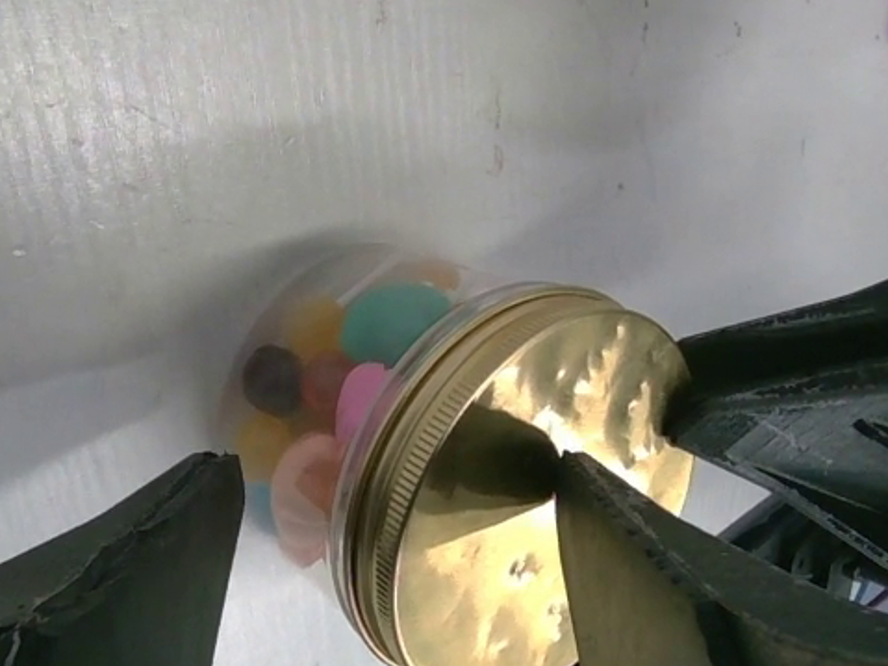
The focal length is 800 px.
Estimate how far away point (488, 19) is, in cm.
17.5
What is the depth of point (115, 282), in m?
0.14
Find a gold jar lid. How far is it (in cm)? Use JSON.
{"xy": [555, 377], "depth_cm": 13.6}
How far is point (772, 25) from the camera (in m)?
0.24
